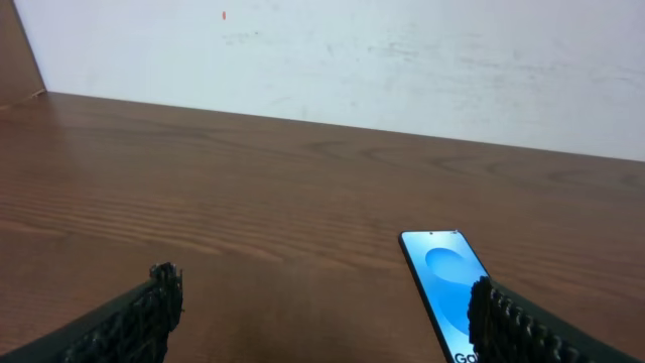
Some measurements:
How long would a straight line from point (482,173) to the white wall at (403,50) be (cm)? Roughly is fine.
approx. 24 centimetres
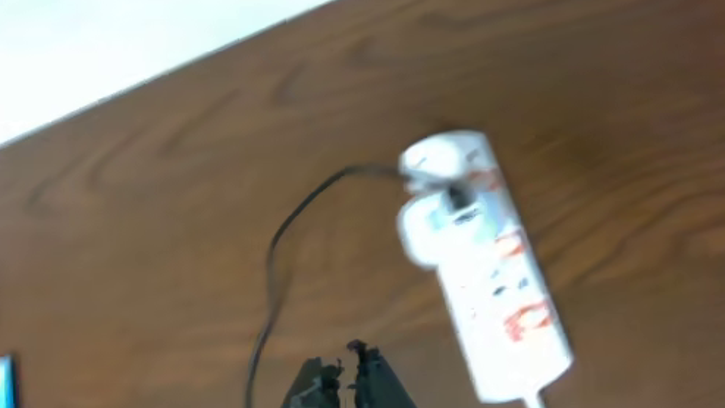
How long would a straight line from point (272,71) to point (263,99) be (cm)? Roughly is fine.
approx. 3 centimetres
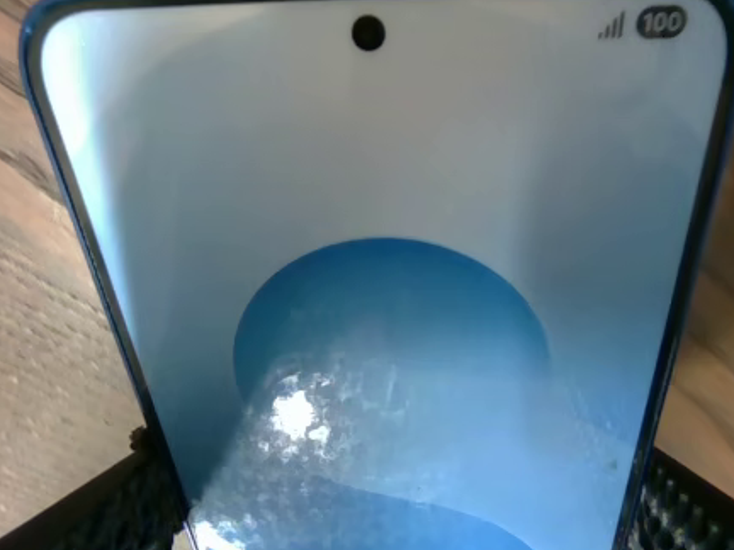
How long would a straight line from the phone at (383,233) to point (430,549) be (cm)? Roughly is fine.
approx. 6 centimetres
